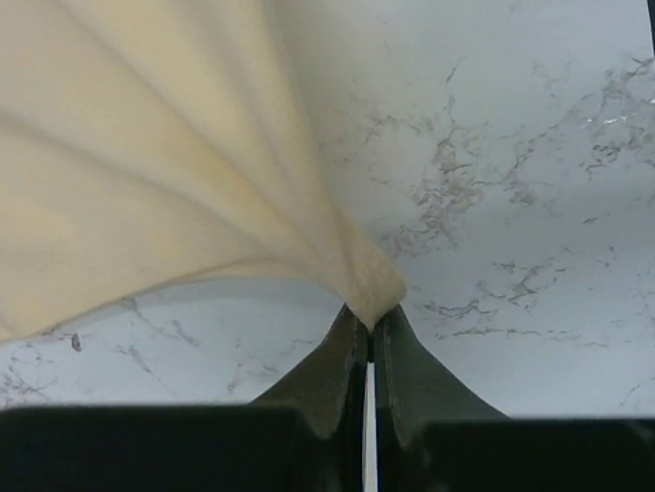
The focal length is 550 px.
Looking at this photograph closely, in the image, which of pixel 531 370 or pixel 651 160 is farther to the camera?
pixel 531 370

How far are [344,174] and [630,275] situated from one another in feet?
0.368

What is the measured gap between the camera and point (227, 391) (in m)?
0.272

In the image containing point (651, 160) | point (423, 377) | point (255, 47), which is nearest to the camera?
point (423, 377)

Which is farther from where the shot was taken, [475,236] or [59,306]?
[59,306]

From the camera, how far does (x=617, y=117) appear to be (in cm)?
17.4

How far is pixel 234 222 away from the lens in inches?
8.90

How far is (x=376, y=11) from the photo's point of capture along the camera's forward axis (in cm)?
19.0

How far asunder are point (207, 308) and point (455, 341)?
11.3 centimetres

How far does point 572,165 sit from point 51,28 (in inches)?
8.16

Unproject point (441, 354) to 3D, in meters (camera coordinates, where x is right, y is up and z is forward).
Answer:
(0.047, -0.045, 0.226)

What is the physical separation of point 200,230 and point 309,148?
62 mm

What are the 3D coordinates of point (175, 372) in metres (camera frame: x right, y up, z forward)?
(-0.074, -0.062, 0.279)

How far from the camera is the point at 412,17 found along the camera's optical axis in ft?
0.612

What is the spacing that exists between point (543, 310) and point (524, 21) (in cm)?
10.5

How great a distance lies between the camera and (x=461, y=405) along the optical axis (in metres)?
0.078

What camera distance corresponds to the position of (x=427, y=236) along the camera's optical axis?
21.1 cm

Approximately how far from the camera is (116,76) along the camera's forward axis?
223mm

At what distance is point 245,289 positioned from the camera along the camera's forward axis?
24.8 centimetres

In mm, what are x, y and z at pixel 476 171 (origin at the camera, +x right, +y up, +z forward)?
(54, 27, 196)

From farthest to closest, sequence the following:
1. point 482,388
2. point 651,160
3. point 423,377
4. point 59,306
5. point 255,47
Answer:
point 59,306, point 482,388, point 255,47, point 651,160, point 423,377

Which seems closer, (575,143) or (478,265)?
(575,143)

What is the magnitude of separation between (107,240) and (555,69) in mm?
201
